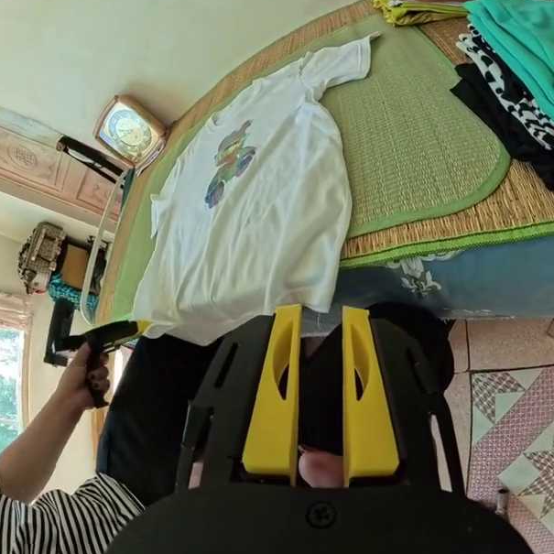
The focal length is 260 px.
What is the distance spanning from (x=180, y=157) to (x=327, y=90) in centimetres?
59.6

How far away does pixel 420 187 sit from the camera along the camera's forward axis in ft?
0.808

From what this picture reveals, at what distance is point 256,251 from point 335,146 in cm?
19.4

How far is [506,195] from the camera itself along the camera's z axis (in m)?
0.182

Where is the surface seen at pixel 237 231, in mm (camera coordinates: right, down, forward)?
(-69, -80, 446)

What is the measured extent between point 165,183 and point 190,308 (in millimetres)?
617

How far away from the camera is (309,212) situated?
1.063 feet

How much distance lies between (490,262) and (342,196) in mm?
188

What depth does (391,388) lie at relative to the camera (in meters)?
0.068

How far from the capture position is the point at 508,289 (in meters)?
0.212

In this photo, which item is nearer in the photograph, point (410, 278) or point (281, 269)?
point (410, 278)

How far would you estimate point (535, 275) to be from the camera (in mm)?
177

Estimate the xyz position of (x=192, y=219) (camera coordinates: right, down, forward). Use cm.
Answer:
(-20.0, -13.7, 59.5)

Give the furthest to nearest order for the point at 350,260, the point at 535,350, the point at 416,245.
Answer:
the point at 535,350, the point at 350,260, the point at 416,245

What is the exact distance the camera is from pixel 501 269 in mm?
194

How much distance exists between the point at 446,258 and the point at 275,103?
0.545m

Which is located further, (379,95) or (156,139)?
(156,139)

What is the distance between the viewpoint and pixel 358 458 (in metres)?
0.052

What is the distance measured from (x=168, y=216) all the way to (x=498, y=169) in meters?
0.745

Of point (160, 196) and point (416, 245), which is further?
point (160, 196)

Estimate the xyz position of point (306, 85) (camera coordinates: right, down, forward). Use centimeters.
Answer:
(4.5, -42.7, 48.8)

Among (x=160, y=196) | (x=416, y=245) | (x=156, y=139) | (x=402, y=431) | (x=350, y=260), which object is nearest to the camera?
(x=402, y=431)

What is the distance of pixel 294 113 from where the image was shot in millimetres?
464
